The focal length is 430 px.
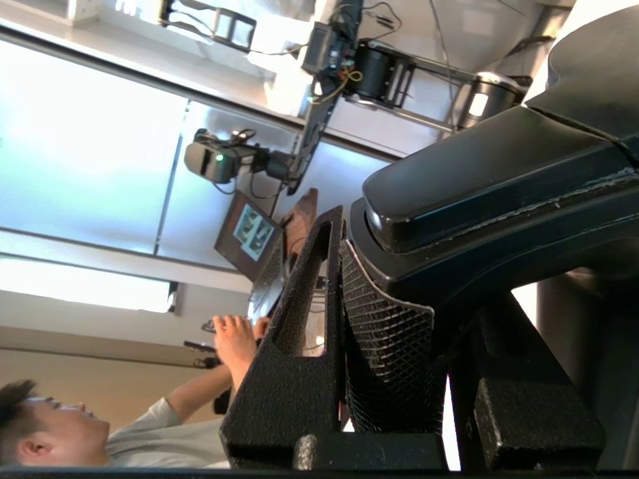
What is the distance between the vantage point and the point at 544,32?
140.7 cm

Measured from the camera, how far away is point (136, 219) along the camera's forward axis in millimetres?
1612

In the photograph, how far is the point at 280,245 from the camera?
1.349 meters

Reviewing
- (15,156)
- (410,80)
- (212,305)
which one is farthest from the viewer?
(212,305)

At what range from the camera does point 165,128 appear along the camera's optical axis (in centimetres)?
144.7

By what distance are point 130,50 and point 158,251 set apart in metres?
0.703

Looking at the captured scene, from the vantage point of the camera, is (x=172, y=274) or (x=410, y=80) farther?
(x=172, y=274)

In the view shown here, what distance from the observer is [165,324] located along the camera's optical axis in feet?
11.064

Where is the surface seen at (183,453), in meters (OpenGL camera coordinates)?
(-0.351, -0.556, -1.143)

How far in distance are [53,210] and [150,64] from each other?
0.603m

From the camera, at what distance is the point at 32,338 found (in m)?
2.711

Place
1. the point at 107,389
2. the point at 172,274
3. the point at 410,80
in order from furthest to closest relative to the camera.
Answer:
the point at 107,389 → the point at 172,274 → the point at 410,80

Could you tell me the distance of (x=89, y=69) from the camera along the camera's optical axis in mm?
1323

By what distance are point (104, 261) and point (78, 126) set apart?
1.751ft

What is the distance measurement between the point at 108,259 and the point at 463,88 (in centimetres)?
138.7

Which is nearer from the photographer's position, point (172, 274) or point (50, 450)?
point (50, 450)

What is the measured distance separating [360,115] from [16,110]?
1080 mm

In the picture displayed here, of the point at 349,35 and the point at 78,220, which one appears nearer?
the point at 349,35

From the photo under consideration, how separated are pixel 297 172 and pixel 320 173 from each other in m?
0.367

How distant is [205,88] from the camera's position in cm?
143.6

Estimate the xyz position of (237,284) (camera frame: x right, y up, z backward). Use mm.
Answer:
(-344, -192, -1887)

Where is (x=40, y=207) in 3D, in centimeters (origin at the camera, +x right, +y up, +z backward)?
(-93.9, 10.8, -153.1)

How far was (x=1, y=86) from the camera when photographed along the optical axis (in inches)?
51.78
